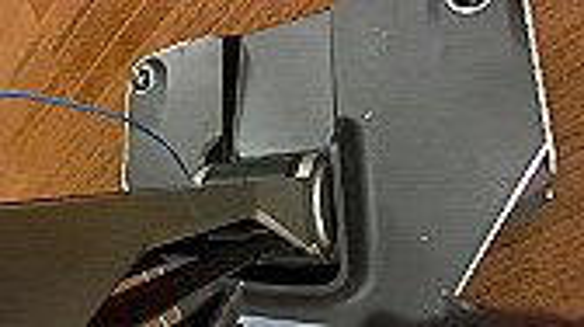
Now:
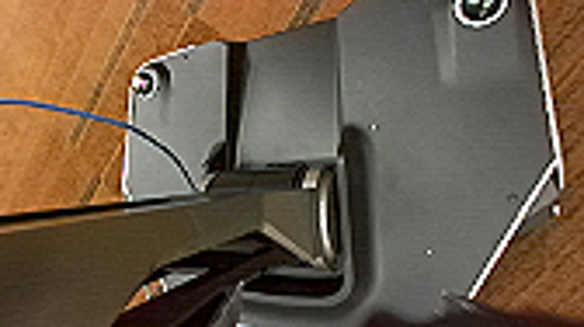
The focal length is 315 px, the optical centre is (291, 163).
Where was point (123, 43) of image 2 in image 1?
out of view
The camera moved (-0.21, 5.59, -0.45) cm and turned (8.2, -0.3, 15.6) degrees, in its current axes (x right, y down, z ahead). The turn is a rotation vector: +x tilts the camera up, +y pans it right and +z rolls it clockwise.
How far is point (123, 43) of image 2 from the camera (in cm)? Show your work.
In image 1: out of view, so can't triangulate
Estimated depth: about 97.0 cm
